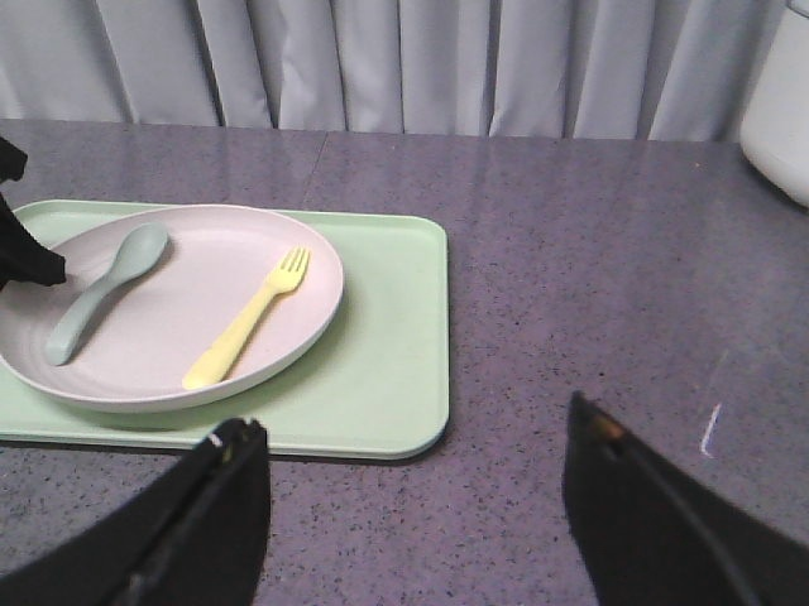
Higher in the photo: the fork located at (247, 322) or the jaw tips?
the fork located at (247, 322)
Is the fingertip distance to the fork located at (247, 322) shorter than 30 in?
yes
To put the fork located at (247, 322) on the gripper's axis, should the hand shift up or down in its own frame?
down
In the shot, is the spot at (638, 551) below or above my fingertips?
below
